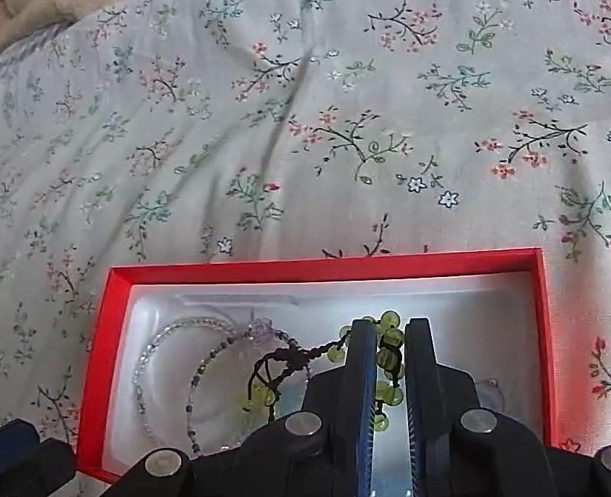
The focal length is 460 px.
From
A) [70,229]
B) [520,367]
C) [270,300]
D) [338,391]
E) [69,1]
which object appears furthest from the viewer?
[69,1]

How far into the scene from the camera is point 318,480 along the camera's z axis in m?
0.074

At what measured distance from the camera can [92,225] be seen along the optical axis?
32.0cm

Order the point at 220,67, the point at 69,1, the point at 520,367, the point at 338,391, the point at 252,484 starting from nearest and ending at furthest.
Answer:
the point at 252,484, the point at 338,391, the point at 520,367, the point at 220,67, the point at 69,1

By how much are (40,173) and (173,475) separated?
16.78 inches

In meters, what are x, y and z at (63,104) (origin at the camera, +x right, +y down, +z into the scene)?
(-0.299, -0.163, 0.475)

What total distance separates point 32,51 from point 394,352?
2.065ft

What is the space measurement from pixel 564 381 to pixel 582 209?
8.1 centimetres

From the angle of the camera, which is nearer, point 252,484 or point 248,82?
point 252,484

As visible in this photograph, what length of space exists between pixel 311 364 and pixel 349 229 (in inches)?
3.48

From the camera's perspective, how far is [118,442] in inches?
7.01

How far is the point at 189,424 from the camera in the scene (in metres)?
0.175

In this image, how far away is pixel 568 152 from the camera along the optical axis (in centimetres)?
19.7

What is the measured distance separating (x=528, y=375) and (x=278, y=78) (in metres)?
0.284

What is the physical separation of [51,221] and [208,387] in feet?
0.831

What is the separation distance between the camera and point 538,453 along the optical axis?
0.065 metres

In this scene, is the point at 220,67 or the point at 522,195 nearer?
the point at 522,195

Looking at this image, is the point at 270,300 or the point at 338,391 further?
the point at 270,300

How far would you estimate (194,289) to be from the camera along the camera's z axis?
194mm

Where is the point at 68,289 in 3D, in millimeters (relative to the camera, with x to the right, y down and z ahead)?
(-175, 32, 300)

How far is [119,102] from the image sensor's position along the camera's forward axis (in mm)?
422

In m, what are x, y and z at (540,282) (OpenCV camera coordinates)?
(0.072, 0.011, 0.128)

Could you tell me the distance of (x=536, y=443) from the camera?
2.68 inches
